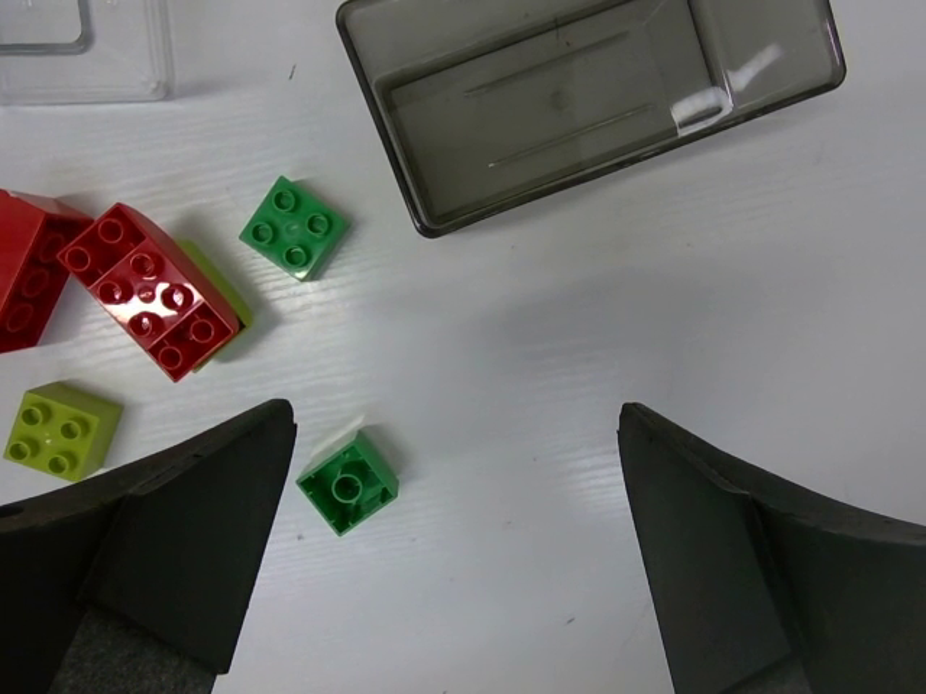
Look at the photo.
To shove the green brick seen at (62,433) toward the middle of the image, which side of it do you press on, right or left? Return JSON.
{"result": "left"}

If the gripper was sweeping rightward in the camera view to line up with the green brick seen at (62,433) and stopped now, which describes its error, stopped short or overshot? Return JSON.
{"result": "overshot"}

